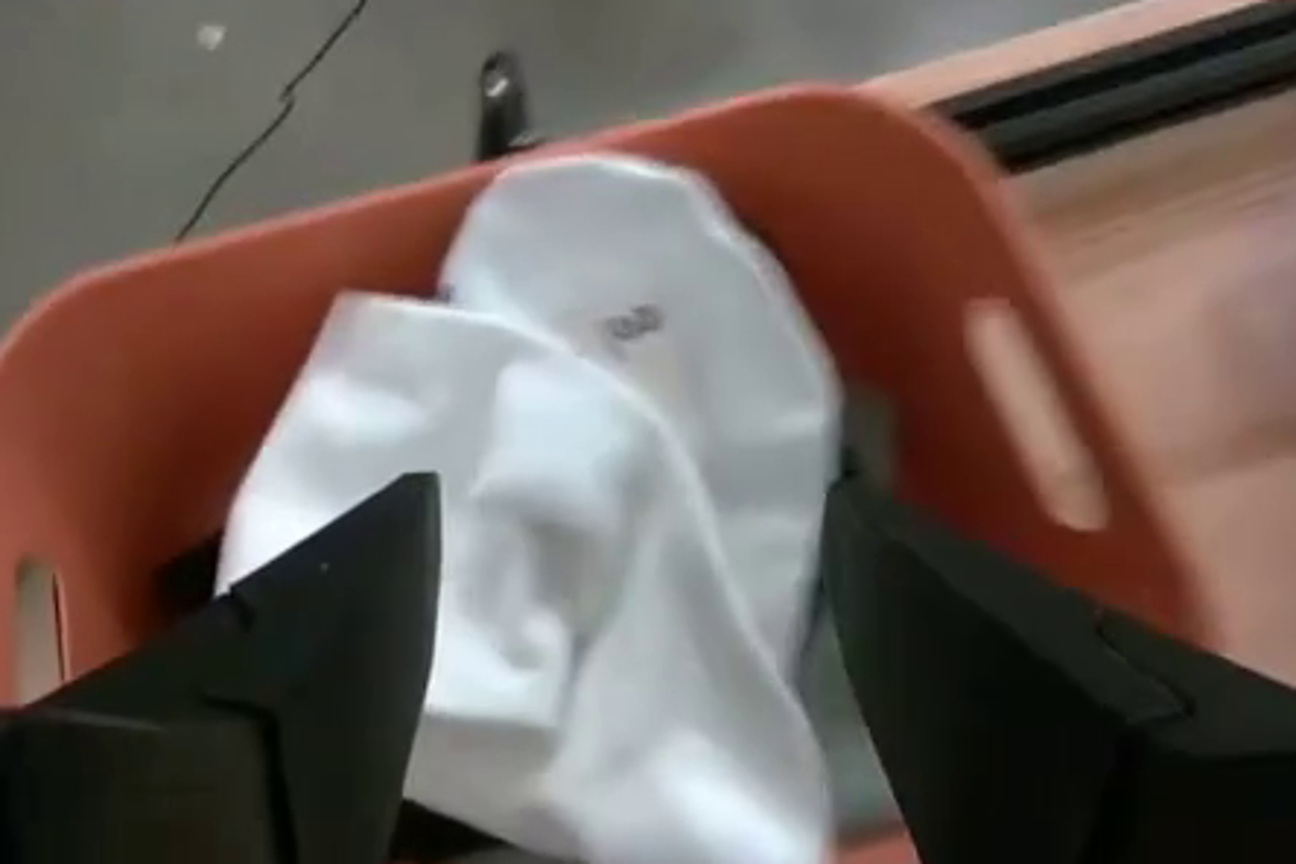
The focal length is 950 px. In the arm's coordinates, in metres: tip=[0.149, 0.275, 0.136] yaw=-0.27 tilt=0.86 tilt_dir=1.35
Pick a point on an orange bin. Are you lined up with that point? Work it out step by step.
Orange bin: at (135, 395)
Spot straight below the gripper: (633, 660)
Error right in the picture ≈ -0.103 m
Error up in the picture ≈ 0.056 m
Picture right, in the arm's axes = (cos(yaw), sin(yaw)) = (cos(-0.27), sin(-0.27)) = (0.964, -0.267)
Picture up, in the arm's axes = (-sin(yaw), cos(yaw)) = (0.267, 0.964)
Move = error right · picture right + error up · picture up = -0.103 · (0.964, -0.267) + 0.056 · (0.267, 0.964) = (-0.084, 0.081) m
Goal = tip + move = (0.149, 0.275) + (-0.084, 0.081) = (0.065, 0.356) m
Length of the move = √((-0.084)² + 0.081²) = 0.117 m
Lined up (within 0.02 m)? 0.117 ≥ 0.02, so no
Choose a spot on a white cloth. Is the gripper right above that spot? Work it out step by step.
White cloth: at (602, 483)
Spot straight below the gripper: (633, 660)
Error right in the picture ≈ -0.004 m
Error up in the picture ≈ 0.029 m
Picture right, in the arm's axes = (cos(yaw), sin(yaw)) = (cos(-0.27), sin(-0.27)) = (0.964, -0.267)
Picture up, in the arm's axes = (-sin(yaw), cos(yaw)) = (0.267, 0.964)
Move = error right · picture right + error up · picture up = -0.004 · (0.964, -0.267) + 0.029 · (0.267, 0.964) = (0.004, 0.029) m
Goal = tip + move = (0.149, 0.275) + (0.004, 0.029) = (0.153, 0.304) m
Length of the move = √(0.004² + 0.029²) = 0.029 m
Lined up (within 0.02 m)? 0.029 ≥ 0.02, so no
